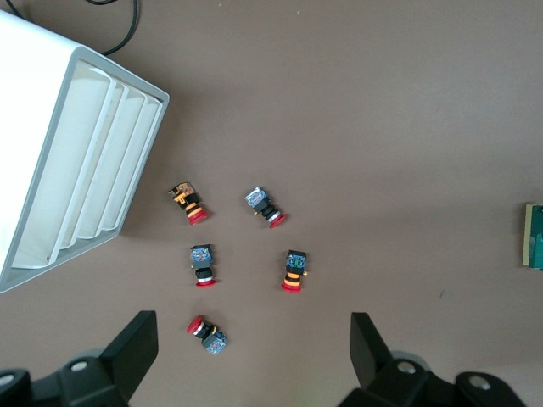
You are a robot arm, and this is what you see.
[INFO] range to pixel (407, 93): 600 mm
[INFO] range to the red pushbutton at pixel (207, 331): 651 mm
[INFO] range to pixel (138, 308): 663 mm
